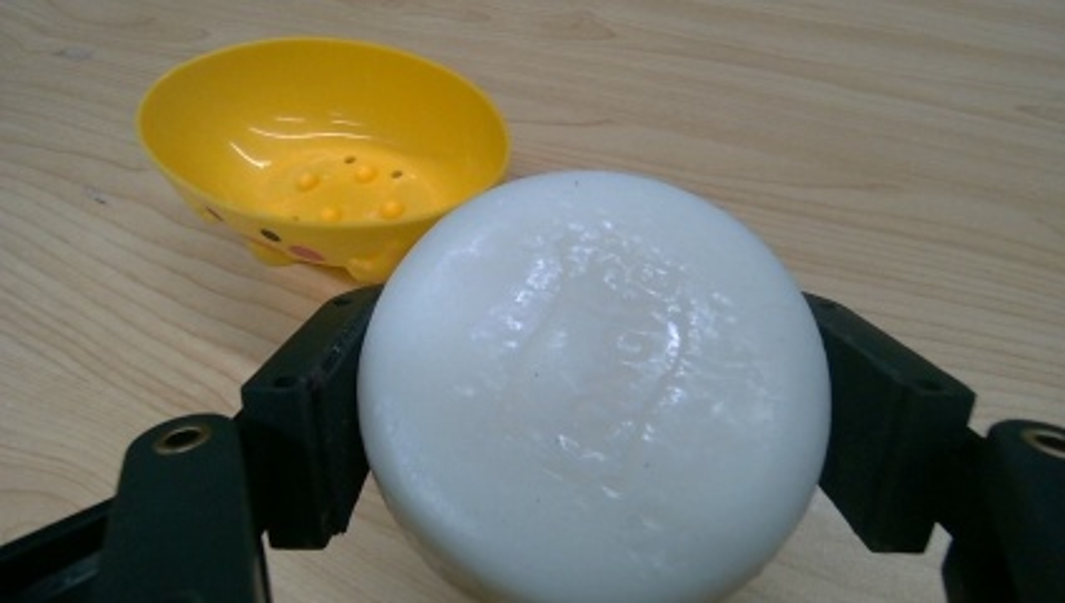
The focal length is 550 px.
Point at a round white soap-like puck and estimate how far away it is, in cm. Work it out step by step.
Pixel: (594, 373)
Edge pixels: (360, 386), (827, 386)
Size in the image = 827 - 360 = 467 px
Physical size ≈ 6.2 cm
Depth = focal length × physical size / size in the image = 550 × 6.2 / 467 = 7.3 cm
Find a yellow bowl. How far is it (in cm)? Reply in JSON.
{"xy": [320, 139], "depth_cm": 19.9}
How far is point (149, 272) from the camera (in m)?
0.208
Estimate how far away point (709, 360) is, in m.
0.069
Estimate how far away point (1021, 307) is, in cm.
17.5
